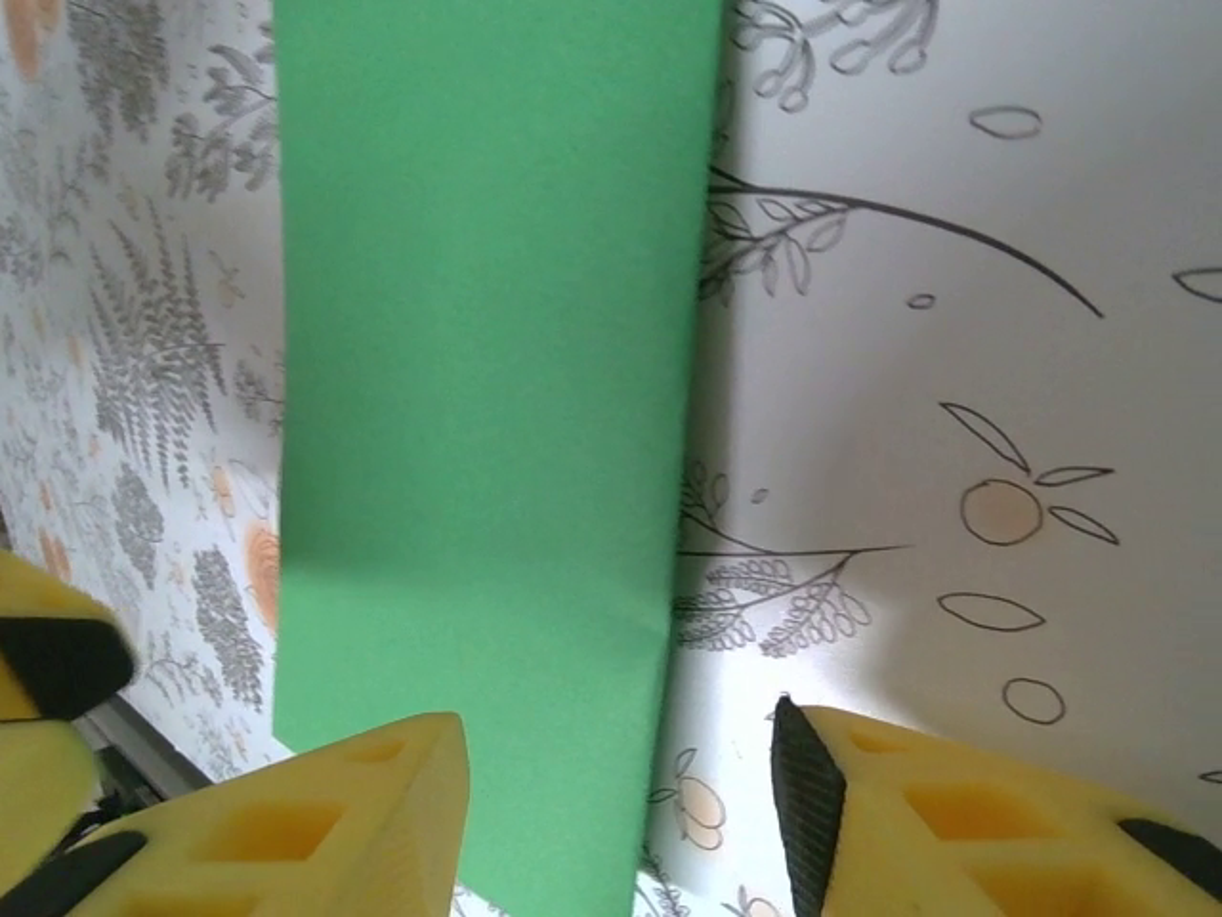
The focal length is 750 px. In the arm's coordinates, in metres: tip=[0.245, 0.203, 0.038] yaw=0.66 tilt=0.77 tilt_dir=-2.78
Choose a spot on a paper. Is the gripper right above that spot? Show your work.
Paper: at (478, 423)
Spot straight below the gripper: (749, 660)
Gap right in the image: about -0.051 m
Gap up in the image: about 0.032 m
Image right, in the arm's axes = (cos(yaw), sin(yaw)) = (cos(0.66), sin(0.66)) = (0.790, 0.613)
Image up, in the arm's axes = (-sin(yaw), cos(yaw)) = (-0.613, 0.790)
Move = gap right * image right + gap up * image up = -0.051 * (0.790, 0.613) + 0.032 * (-0.613, 0.790) = (-0.060, -0.006) m
Target = tip + move = (0.245, 0.203) + (-0.060, -0.006) = (0.185, 0.197) m
Length of the move = sqrt((-0.060)^2 + (-0.006)^2) = 0.060 m
Lined up (within 0.02 m)? 0.060 >= 0.02, so no
